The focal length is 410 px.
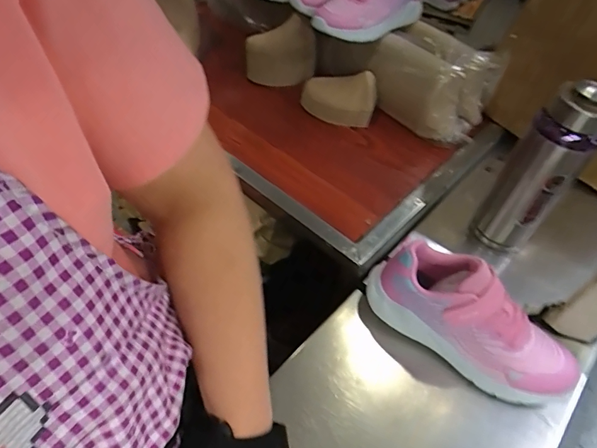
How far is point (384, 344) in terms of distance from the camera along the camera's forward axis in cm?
51.3

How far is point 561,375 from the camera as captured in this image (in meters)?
0.43

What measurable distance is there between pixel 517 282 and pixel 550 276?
0.05m

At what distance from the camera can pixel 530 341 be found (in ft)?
1.45

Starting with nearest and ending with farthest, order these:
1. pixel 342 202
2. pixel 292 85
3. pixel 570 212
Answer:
pixel 342 202 → pixel 570 212 → pixel 292 85

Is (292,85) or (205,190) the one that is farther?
(292,85)

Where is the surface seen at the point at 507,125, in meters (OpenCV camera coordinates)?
(0.398, -0.188, 0.780)

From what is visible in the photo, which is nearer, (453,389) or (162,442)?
(162,442)

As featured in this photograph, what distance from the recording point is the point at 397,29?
0.74 meters

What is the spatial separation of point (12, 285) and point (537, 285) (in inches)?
28.28

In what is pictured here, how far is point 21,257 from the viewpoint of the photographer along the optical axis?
16.6 centimetres

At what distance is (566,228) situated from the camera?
67.1 cm

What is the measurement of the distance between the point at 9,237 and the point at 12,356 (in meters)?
0.05

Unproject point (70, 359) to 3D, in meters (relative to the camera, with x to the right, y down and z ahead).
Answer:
(-0.101, 0.060, 0.182)

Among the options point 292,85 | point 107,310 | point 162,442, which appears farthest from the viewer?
point 292,85

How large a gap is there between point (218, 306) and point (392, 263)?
0.24 meters

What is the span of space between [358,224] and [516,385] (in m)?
0.28

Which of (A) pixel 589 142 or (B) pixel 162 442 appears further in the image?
(A) pixel 589 142

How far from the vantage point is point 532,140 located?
20.13 inches

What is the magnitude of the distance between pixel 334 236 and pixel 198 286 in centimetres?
28.9

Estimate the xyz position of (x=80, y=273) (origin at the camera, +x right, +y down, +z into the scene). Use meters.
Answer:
(-0.102, 0.023, 0.191)

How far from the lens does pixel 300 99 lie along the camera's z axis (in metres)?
0.76

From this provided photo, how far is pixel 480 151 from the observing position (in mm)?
711
